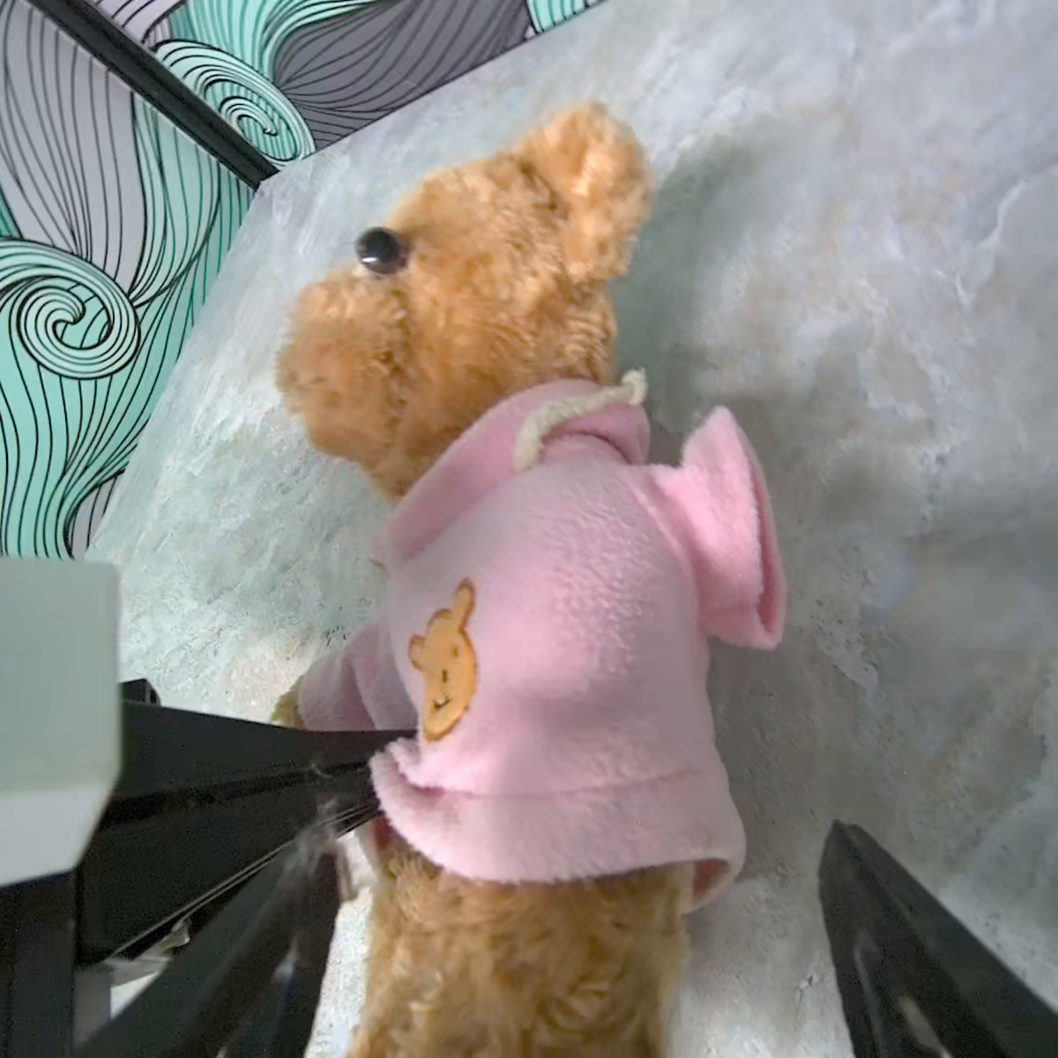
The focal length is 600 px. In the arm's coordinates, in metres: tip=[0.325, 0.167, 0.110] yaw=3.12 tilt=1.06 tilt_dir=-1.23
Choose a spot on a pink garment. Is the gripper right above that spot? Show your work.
Pink garment: pixel (556, 659)
Spot straight below the gripper: (624, 859)
Gap right in the picture ≈ -0.009 m
Gap up in the picture ≈ 0.034 m
Picture right, in the arm's axes = (cos(yaw), sin(yaw)) = (cos(3.12), sin(3.12)) = (-1.000, 0.022)
Picture up, in the arm's axes = (-sin(yaw), cos(yaw)) = (-0.022, -1.000)
Move = gap right * picture right + gap up * picture up = -0.009 * (-1.000, 0.022) + 0.034 * (-0.022, -1.000) = (0.008, -0.034) m
Target = tip + move = (0.325, 0.167) + (0.008, -0.034) = (0.333, 0.133) m
Length of the move = sqrt(0.008^2 + (-0.034)^2) = 0.035 m
Lined up (within 0.02 m)? 0.035 >= 0.02, so no
